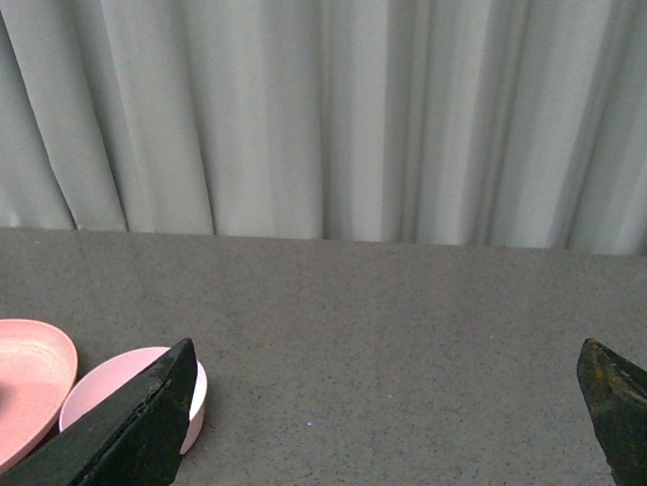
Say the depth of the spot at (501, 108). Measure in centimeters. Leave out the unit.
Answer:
64.1
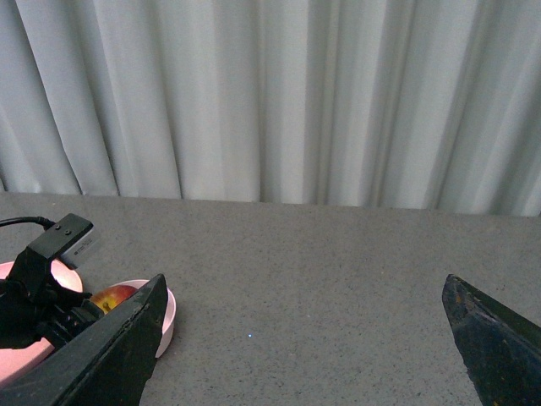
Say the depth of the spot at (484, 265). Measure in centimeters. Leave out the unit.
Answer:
54.8
